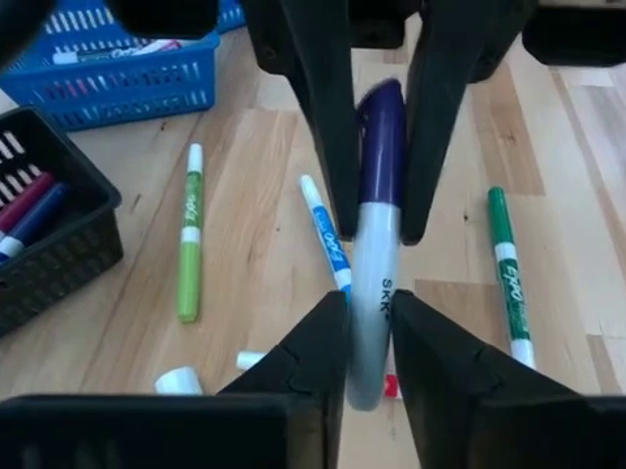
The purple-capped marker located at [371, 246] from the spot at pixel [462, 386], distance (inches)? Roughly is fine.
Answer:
2 in
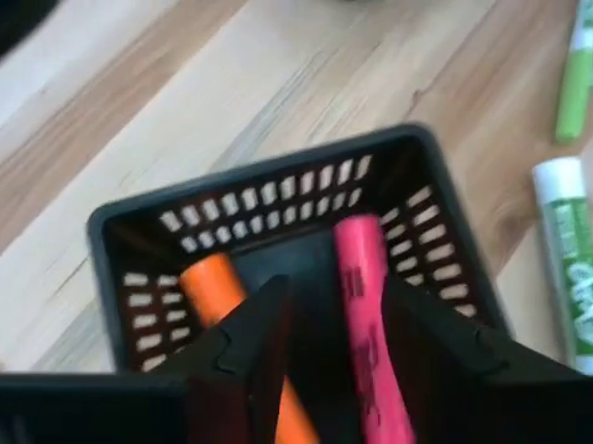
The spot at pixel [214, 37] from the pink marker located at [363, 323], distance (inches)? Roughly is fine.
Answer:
6 in
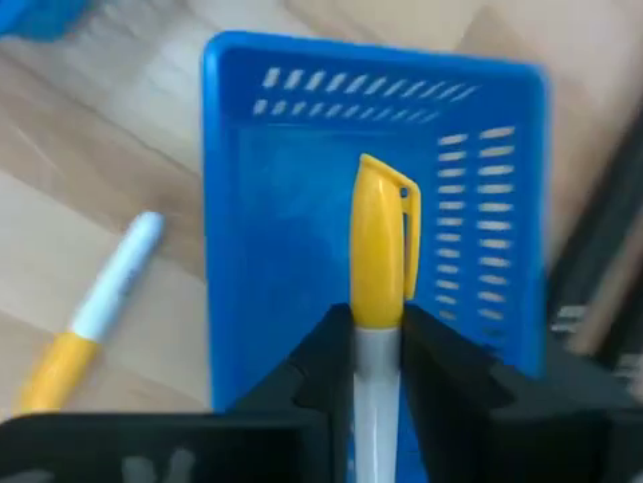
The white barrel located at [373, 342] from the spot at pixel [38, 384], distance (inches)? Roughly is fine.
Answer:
5 in
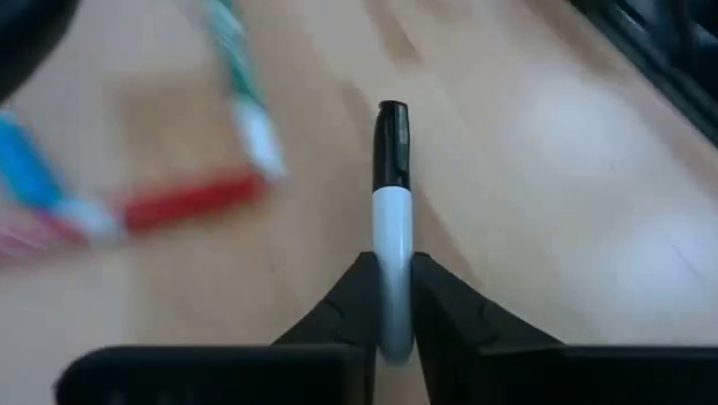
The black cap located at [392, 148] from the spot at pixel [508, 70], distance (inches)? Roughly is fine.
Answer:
4 in
